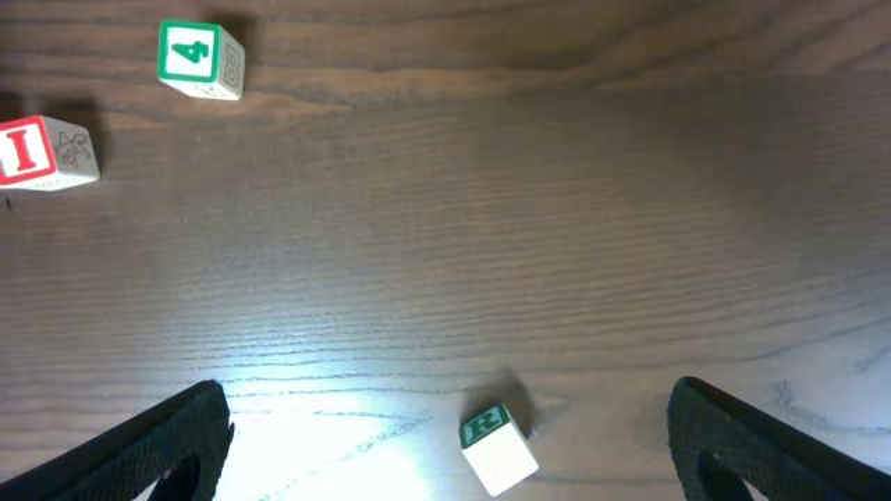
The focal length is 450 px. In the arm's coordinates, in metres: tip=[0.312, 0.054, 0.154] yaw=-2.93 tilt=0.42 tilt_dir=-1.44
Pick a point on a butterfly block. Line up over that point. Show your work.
Butterfly block: at (48, 155)
Where the gripper would land: (432, 306)
Error right in the image ≈ -0.190 m
Error up in the image ≈ 0.078 m
Image right, in the arm's axes = (cos(yaw), sin(yaw)) = (cos(-2.93), sin(-2.93)) = (-0.978, -0.210)
Image up, in the arm's axes = (-sin(yaw), cos(yaw)) = (0.210, -0.978)
Move = error right × image right + error up × image up = -0.190 × (-0.978, -0.210) + 0.078 × (0.210, -0.978) = (0.202, -0.036) m
Goal = tip + move = (0.312, 0.054) + (0.202, -0.036) = (0.514, 0.018) m
Distance to move = √(0.202² + (-0.036)²) = 0.205 m
Already lined up (within 0.02 m)? 0.205 ≥ 0.02, so no
